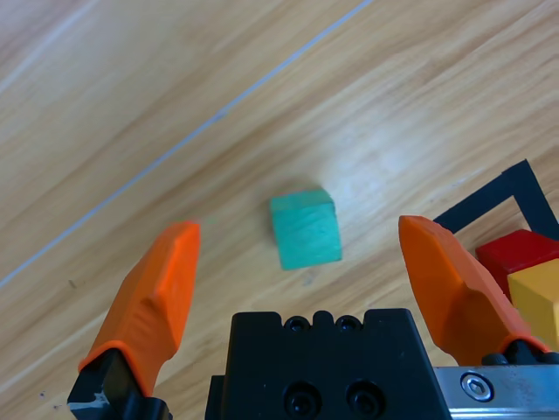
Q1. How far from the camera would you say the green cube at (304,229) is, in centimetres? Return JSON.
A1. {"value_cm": 21.6}

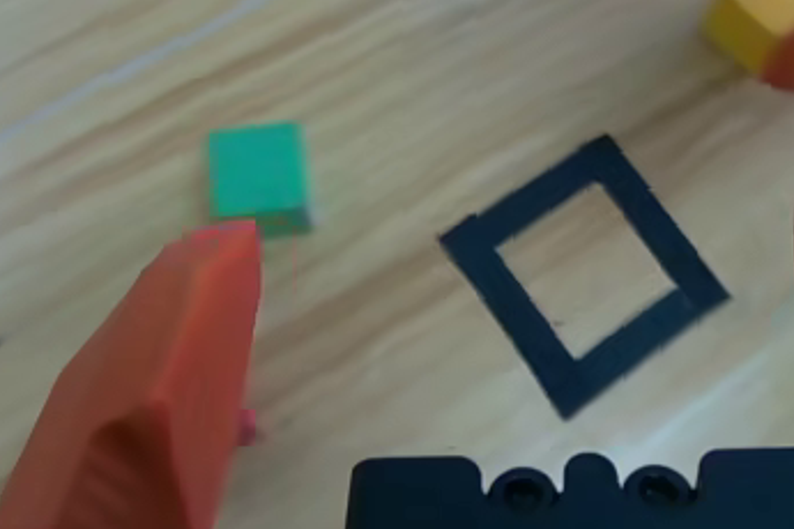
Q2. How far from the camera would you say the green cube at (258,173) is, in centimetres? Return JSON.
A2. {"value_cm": 38.7}

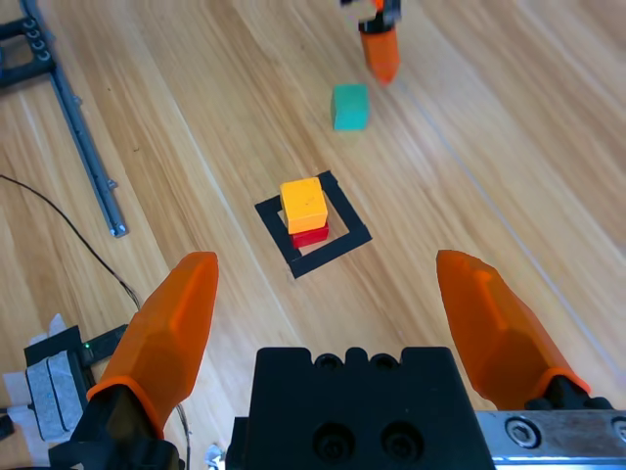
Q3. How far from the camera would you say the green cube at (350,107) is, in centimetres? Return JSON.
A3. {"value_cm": 45.9}

